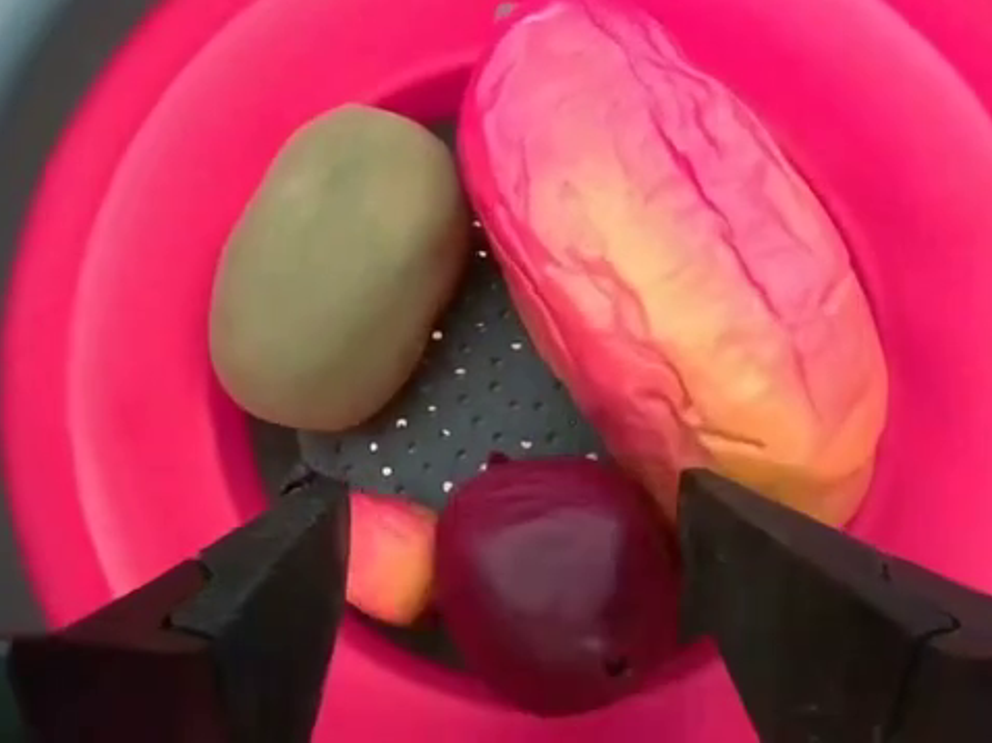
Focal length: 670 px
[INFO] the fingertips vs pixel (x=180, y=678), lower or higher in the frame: higher
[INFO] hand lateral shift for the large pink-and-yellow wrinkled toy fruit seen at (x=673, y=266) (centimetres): right: 2.7
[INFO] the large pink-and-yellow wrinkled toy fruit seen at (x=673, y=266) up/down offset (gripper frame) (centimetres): up: 3.5
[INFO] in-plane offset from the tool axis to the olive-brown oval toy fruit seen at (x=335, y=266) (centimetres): left: 3.2, up: 3.1
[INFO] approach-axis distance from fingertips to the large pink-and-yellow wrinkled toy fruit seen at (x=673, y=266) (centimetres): 1.3
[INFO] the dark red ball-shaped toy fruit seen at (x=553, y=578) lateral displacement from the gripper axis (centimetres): right: 0.7
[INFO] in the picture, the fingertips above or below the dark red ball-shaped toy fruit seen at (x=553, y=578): above
